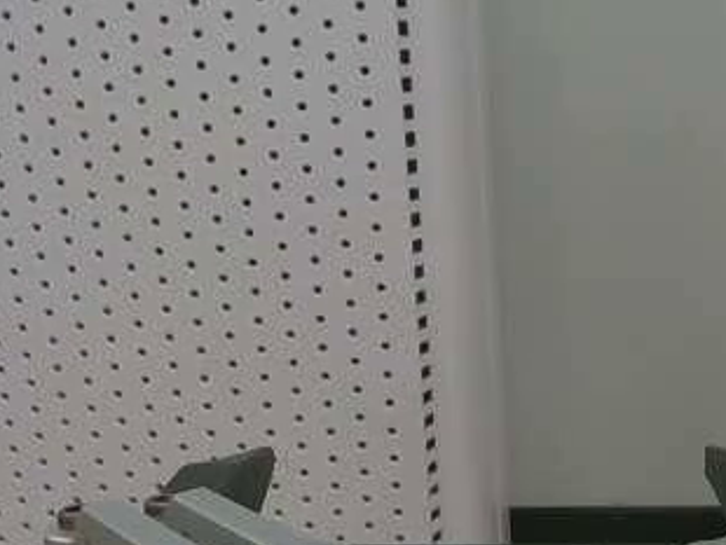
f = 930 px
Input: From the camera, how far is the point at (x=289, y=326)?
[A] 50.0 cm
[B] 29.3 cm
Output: A
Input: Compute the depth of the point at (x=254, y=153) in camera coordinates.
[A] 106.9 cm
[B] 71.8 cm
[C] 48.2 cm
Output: C
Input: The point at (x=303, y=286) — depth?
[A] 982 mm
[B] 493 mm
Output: B
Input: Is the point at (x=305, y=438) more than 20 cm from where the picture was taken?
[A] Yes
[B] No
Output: A
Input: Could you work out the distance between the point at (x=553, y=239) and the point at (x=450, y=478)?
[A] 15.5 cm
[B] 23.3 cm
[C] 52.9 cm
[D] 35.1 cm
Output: C
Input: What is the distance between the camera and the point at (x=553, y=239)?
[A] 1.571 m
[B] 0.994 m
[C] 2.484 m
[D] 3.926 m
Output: B
